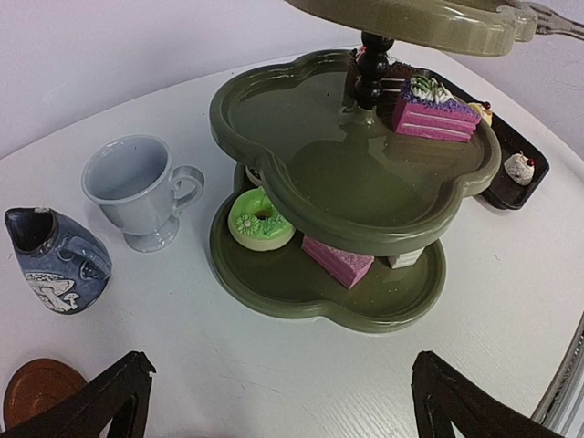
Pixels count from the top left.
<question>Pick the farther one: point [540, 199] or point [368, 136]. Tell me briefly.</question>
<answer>Point [540, 199] is further away.</answer>
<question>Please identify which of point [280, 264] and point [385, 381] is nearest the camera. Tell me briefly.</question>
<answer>point [385, 381]</answer>
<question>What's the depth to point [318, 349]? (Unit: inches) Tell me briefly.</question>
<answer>10.1 inches from the camera.</answer>
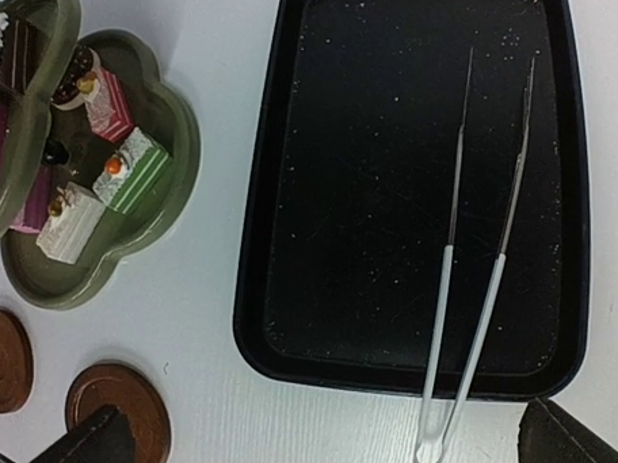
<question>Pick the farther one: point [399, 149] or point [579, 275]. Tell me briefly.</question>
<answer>Point [399, 149] is further away.</answer>
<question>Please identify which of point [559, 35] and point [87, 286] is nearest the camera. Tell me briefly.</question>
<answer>point [559, 35]</answer>
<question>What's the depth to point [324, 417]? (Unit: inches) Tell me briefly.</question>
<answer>12.6 inches from the camera.</answer>
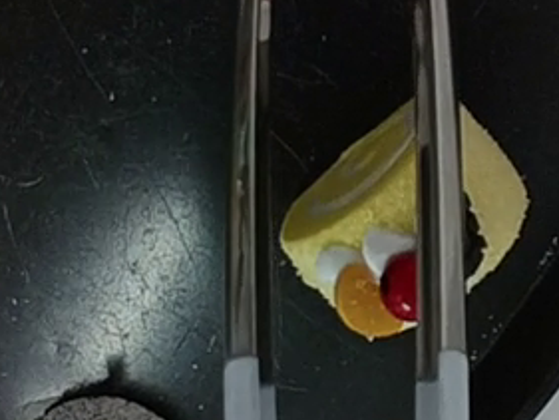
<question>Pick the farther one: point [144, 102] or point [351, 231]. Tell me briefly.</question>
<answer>Point [144, 102] is further away.</answer>
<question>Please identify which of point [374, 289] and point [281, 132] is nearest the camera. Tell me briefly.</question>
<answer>point [374, 289]</answer>
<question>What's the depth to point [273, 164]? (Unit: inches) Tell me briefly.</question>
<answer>7.5 inches from the camera.</answer>
